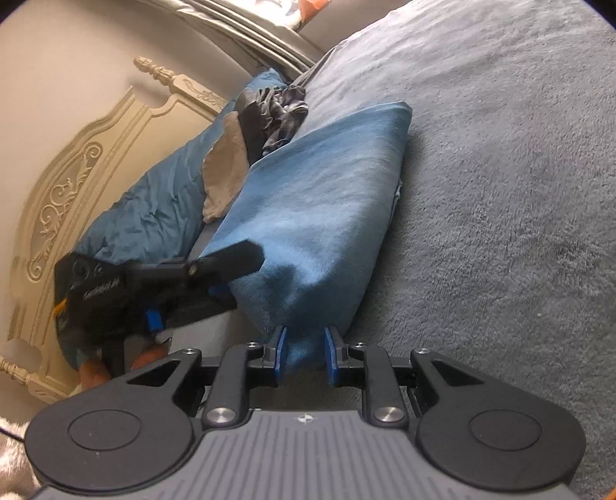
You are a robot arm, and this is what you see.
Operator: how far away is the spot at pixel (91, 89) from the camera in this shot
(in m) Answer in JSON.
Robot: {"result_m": 1.008}
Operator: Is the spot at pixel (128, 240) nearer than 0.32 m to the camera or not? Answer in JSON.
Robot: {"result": false}
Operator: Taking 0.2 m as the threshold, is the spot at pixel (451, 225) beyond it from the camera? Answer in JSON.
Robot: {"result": false}
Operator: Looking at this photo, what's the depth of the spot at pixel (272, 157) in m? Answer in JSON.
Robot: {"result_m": 0.333}
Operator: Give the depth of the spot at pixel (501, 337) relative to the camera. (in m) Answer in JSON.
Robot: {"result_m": 0.106}
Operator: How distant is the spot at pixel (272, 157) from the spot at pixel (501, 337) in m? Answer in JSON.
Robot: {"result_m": 0.308}
